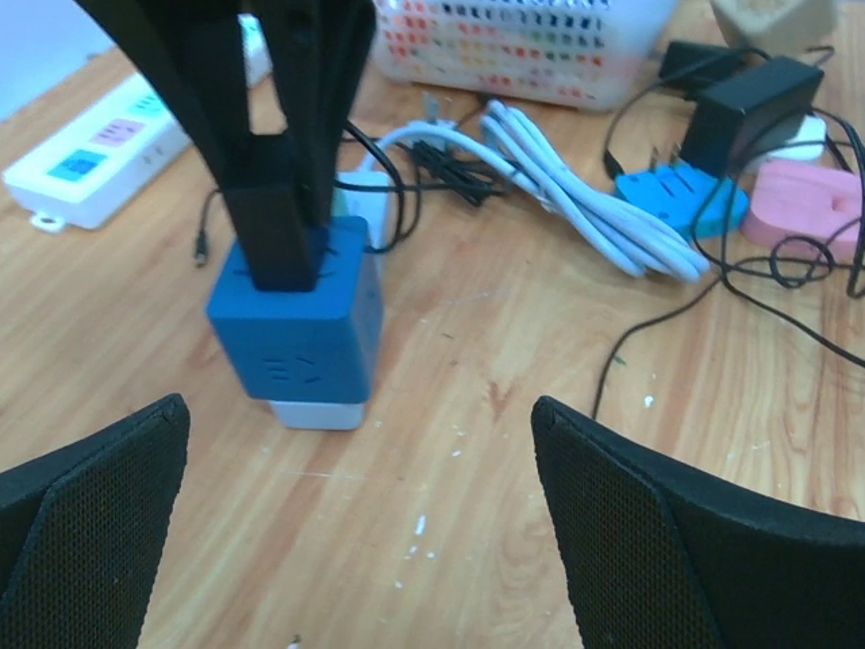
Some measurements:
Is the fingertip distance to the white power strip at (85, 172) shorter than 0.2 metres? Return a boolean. false
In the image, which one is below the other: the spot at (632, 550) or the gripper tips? the spot at (632, 550)
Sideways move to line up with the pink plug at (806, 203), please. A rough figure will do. right 0.25 metres
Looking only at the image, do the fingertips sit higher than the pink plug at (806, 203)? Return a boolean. false
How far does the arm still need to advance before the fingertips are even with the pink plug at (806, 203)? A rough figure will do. about 0.19 metres
